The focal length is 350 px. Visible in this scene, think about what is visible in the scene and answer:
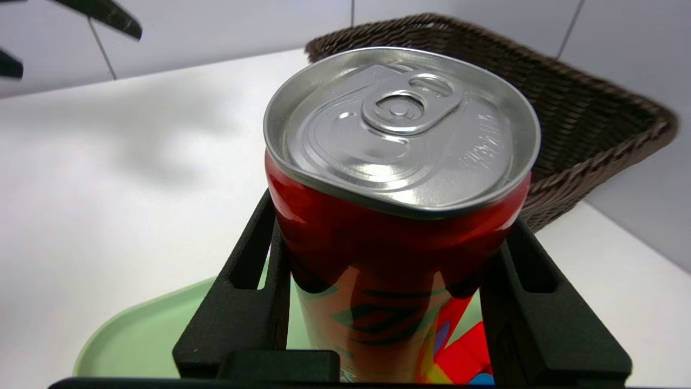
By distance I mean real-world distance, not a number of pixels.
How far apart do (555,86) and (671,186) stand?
0.13 m

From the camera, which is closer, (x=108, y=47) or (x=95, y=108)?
(x=95, y=108)

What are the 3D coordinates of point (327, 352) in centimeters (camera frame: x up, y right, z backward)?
(-2.9, -0.4, -6.6)

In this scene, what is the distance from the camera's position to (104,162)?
37.7 centimetres

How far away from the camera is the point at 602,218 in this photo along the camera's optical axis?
337mm

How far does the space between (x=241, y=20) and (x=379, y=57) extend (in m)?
0.54

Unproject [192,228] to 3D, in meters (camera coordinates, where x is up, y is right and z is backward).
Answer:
(-0.028, -0.138, -0.312)

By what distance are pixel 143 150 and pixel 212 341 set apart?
0.39 metres

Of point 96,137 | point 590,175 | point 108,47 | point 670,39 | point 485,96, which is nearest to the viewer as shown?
point 485,96

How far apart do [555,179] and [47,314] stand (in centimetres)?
35.7

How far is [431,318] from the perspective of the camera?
0.10m

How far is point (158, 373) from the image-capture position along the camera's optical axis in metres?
0.22

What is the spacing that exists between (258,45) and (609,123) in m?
0.52

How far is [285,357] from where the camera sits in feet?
0.21

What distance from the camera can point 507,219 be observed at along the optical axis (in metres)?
0.08

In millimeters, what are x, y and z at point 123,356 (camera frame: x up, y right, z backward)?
(-104, -146, -226)

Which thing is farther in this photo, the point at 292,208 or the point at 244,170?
the point at 244,170

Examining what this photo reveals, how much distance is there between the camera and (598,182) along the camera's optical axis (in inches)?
8.64

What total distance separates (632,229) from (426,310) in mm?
333

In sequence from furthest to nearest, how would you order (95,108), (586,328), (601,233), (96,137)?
(95,108), (96,137), (601,233), (586,328)

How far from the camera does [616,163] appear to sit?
0.22 metres

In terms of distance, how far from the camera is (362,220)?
0.240ft

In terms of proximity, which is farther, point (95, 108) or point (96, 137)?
point (95, 108)
